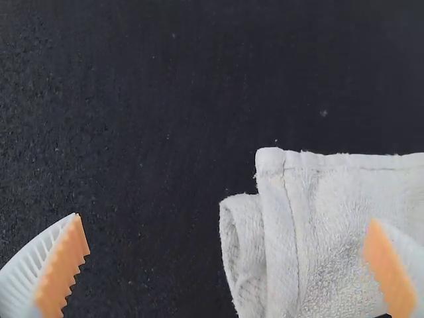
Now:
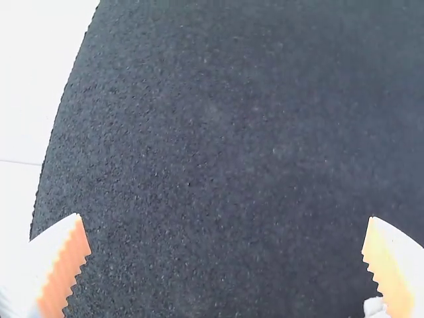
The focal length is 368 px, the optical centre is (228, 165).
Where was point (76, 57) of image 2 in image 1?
out of view
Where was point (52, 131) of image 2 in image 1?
out of view
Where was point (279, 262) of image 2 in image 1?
[120, 119]
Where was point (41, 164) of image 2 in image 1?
out of view
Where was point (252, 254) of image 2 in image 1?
[87, 113]
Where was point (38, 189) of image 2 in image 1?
out of view
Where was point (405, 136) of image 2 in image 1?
out of view
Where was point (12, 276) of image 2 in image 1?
on the gripper
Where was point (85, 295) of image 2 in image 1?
out of view
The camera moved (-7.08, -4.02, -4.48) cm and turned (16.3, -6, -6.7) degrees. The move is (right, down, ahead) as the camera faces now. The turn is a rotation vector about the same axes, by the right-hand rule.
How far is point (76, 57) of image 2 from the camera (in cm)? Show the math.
In image 1: out of view, so can't triangulate
Depth by eye: about 28.1 cm
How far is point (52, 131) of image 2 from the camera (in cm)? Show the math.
In image 1: out of view, so can't triangulate
Depth by eye: about 25.0 cm
